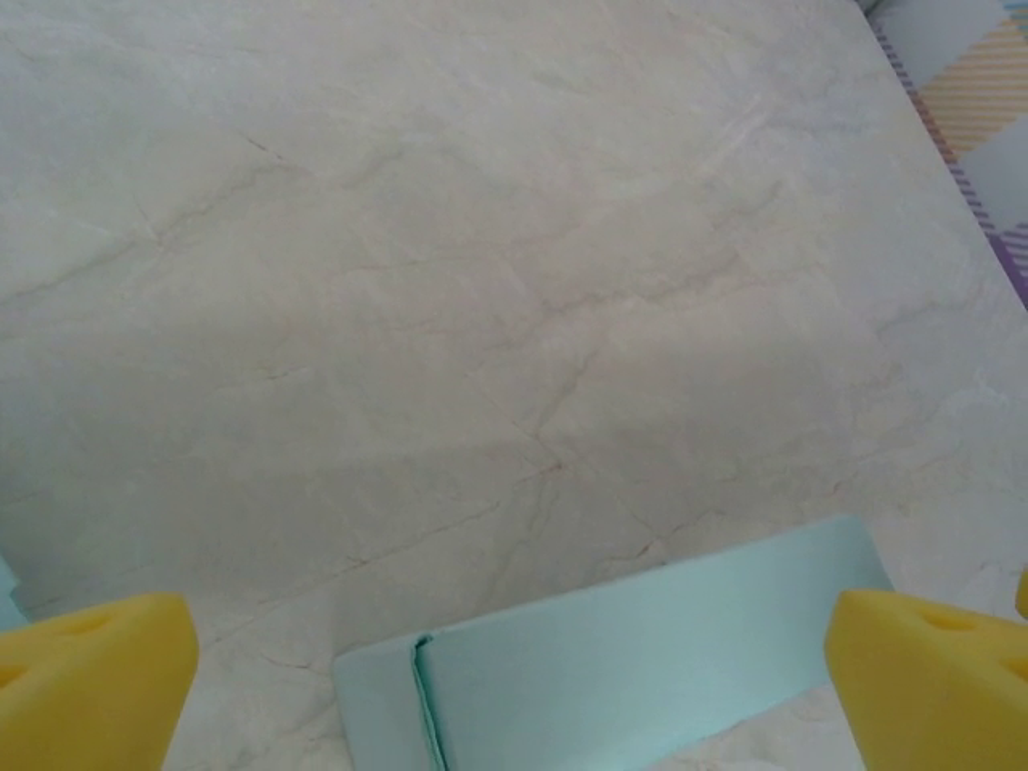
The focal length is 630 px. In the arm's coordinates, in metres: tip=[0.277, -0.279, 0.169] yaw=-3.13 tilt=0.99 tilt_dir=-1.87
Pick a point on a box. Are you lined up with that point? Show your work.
Box: pixel (625, 659)
Where the gripper would land if it went straight down: (407, 651)
Gap right in the picture ≈ 0.053 m
Gap up in the picture ≈ -0.001 m
Picture right, in the arm's axes = (cos(yaw), sin(yaw)) = (cos(-3.13), sin(-3.13)) = (-1.000, -0.012)
Picture up, in the arm's axes = (-sin(yaw), cos(yaw)) = (0.012, -1.000)
Move = gap right * picture right + gap up * picture up = 0.053 * (-1.000, -0.012) + (-0.001) * (0.012, -1.000) = (-0.053, 0.000) m
New position = tip + move = (0.277, -0.279) + (-0.053, 0.000) = (0.224, -0.279) m
Distance to move = sqrt((-0.053)^2 + 0.000^2) = 0.053 m
Lined up (within 0.02 m)? 0.053 >= 0.02, so no
